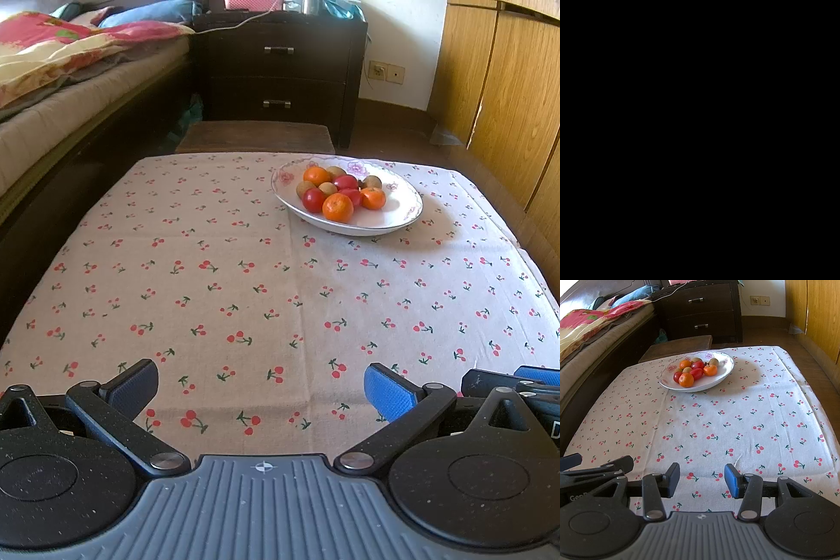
[INFO] estimated depth of the table at x=221, y=293: 27.9 cm
[INFO] pixel x=153, y=190 distance to camera: 41.0 cm
[INFO] pixel x=278, y=275 range from camera: 30.0 cm
[INFO] distance camera to pixel x=202, y=283: 28.7 cm
